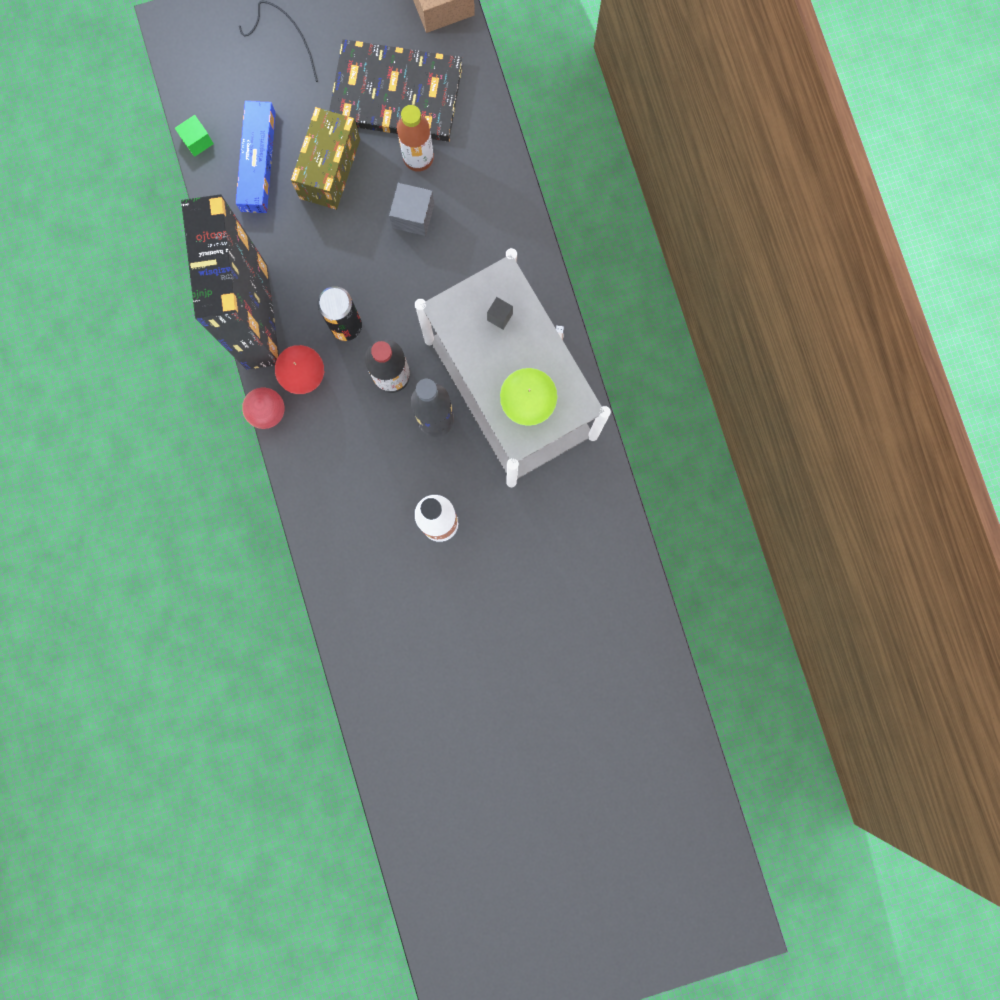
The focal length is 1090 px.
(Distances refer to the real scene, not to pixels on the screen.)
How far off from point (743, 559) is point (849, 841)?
63.7 cm

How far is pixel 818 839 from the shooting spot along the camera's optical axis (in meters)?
2.325

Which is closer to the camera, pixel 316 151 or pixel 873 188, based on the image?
pixel 873 188

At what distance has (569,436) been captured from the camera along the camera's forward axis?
177.8cm

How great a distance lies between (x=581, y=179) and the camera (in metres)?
2.491

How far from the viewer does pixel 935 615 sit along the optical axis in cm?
155.4

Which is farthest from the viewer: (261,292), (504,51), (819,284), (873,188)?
(504,51)

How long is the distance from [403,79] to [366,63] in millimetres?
69

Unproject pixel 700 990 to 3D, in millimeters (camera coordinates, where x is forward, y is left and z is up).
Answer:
(2290, -421, -1030)

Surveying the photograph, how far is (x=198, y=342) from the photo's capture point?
2.449 meters

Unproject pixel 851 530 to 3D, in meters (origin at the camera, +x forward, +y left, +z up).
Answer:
(1.792, -0.577, -0.050)

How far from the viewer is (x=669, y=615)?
175.8 centimetres

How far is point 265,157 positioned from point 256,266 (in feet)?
0.720

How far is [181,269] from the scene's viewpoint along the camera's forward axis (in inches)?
97.15

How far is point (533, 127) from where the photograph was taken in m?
2.505

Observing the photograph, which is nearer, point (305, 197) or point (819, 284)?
point (819, 284)

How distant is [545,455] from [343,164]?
581 mm
